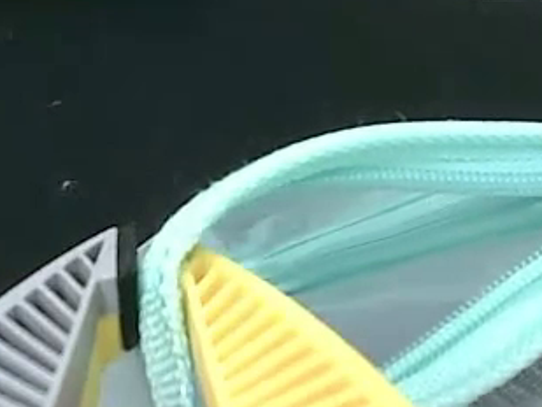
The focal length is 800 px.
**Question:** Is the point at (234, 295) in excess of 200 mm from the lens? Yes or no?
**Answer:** No

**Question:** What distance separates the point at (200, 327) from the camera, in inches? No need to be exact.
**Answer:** About 5 in

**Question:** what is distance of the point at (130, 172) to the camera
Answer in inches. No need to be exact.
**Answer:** About 13 in

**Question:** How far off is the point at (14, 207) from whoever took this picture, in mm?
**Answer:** About 311 mm

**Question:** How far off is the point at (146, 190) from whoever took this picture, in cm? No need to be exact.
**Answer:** About 34 cm

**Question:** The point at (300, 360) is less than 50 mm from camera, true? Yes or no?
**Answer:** No

